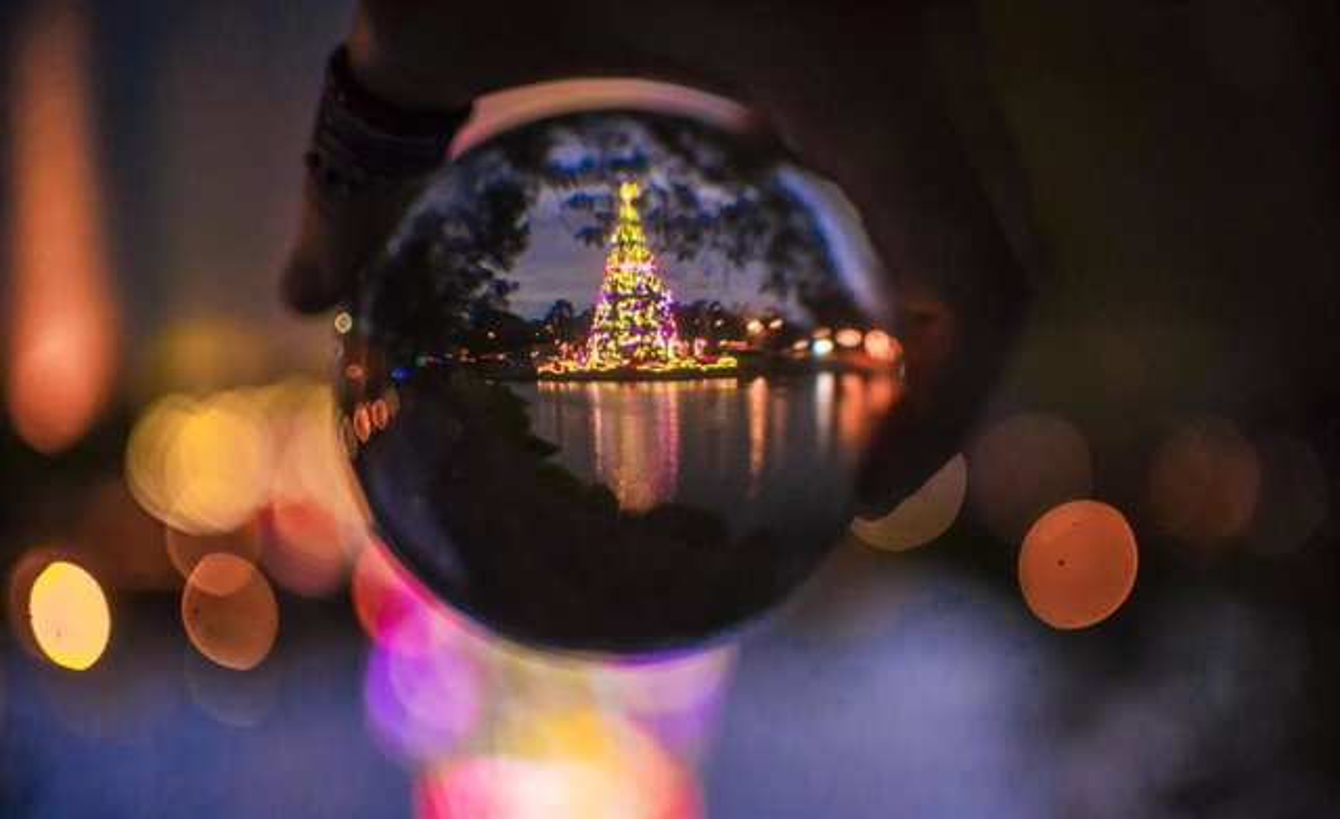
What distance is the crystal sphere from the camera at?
27.5 cm.
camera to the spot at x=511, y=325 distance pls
27.4 cm.
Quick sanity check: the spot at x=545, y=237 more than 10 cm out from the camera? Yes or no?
Yes.
